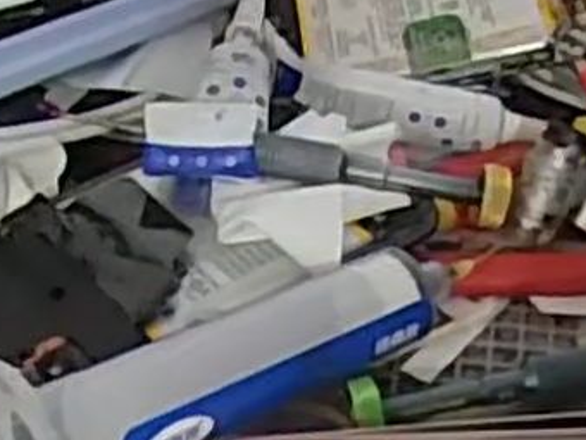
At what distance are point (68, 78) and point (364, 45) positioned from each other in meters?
0.096

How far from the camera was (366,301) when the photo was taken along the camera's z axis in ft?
0.992

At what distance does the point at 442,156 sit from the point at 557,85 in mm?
46

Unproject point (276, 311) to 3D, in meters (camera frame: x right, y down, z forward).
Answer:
(-0.004, 0.022, 0.298)

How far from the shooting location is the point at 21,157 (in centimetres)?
35.5

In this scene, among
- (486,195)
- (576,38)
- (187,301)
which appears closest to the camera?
(187,301)

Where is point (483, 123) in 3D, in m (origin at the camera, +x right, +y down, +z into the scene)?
(0.060, -0.030, 0.389)

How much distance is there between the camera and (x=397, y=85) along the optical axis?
0.382 metres

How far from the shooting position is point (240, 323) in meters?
0.292

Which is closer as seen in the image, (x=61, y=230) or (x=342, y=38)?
(x=61, y=230)

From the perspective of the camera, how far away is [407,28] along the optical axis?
0.410 meters

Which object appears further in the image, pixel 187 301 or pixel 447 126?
pixel 447 126

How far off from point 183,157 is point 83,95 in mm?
67

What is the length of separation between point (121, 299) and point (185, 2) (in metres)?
0.126

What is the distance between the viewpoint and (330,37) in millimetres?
416

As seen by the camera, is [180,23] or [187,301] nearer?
[187,301]

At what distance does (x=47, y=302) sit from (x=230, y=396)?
0.063 m

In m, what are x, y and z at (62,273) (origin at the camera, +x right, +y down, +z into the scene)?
(-0.058, 0.013, 0.321)

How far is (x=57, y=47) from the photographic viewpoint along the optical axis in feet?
1.210

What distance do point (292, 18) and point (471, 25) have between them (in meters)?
0.065

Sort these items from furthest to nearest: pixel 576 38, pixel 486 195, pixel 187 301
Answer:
1. pixel 576 38
2. pixel 486 195
3. pixel 187 301

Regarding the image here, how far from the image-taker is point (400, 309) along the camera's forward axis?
30.2 centimetres

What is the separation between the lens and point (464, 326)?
33.7 centimetres
